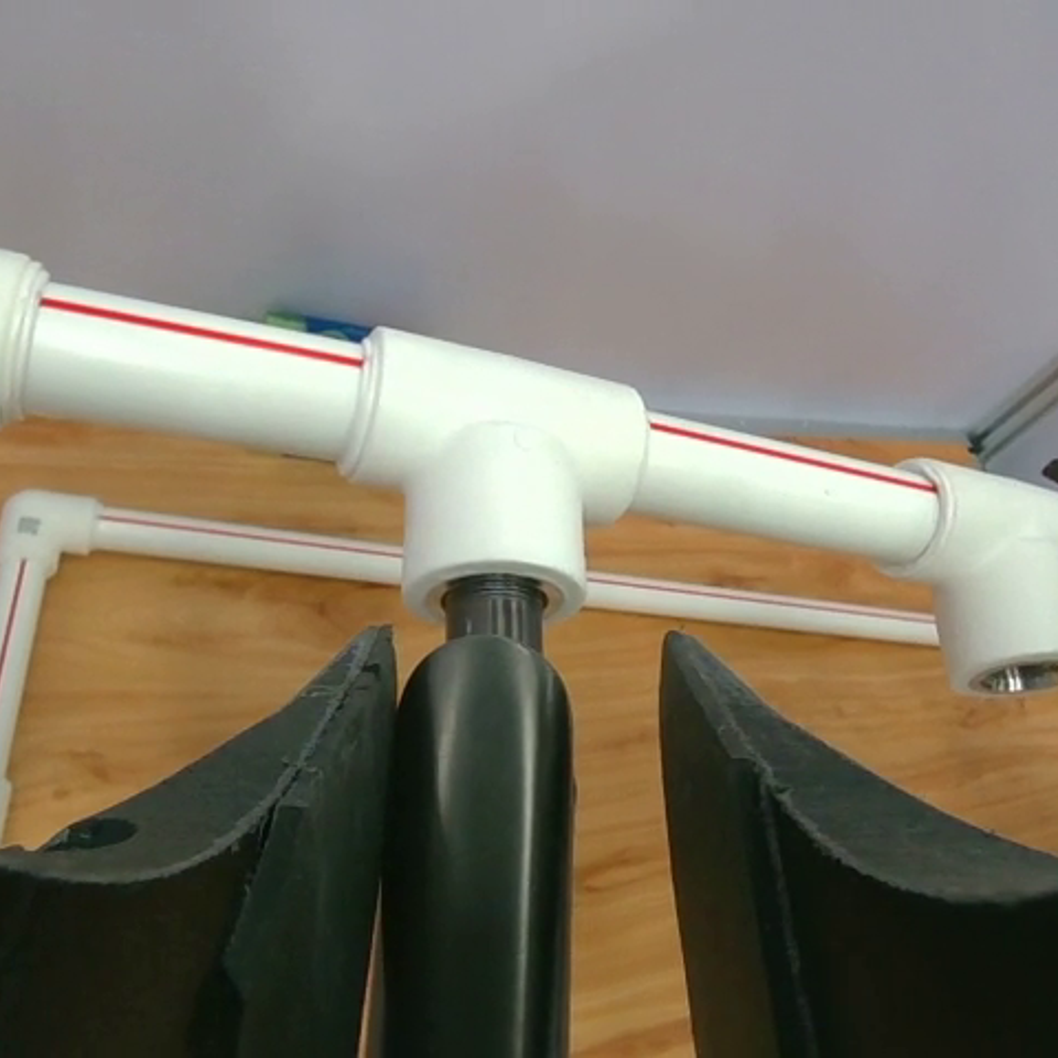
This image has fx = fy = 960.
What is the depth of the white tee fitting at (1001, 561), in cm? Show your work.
Actual size ≈ 5.7 cm
Endpoints: (982, 695), (1013, 482)
Size in the image = √((1013 - 982)² + (695 - 482)²) = 215 px
Depth = focal length × actual size / size in the image = 960 × 5.7 / 215 = 25.5 cm
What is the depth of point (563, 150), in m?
0.575
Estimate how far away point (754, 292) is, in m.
0.734
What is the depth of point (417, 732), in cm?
14.5
